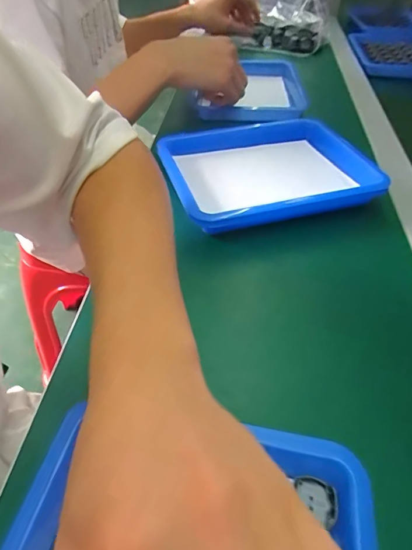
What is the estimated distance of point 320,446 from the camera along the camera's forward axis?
228 mm

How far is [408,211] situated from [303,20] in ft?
2.047

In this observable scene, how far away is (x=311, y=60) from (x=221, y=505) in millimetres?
897

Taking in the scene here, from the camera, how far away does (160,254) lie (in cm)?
25.0

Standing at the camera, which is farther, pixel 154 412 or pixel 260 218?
pixel 260 218

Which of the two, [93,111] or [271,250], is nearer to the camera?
[93,111]

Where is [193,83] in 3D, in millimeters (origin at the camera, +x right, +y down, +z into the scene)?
(-17, -258, 541)

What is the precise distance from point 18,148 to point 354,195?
0.309m

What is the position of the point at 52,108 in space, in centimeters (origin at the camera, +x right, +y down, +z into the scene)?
(-9.5, -10.3, 24.7)

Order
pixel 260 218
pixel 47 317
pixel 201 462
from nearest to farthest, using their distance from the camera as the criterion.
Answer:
pixel 201 462, pixel 260 218, pixel 47 317

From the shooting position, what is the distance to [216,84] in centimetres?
50.7

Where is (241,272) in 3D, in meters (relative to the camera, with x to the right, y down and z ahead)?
(0.037, -0.003, 0.416)

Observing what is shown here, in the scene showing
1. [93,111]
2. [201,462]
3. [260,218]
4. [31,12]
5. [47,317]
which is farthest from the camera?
[47,317]

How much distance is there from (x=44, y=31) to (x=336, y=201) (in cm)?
37.4

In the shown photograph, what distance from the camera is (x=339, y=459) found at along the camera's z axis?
22.2 cm

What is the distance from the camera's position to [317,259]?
0.400 m

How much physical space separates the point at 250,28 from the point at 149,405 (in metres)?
0.953

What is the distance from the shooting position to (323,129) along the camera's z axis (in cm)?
49.6

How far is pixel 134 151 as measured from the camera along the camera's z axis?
0.297m

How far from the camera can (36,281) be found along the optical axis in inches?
32.44

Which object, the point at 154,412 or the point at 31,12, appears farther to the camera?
the point at 31,12

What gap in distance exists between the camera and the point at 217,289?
1.408 ft

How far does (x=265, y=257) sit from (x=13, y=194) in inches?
9.36
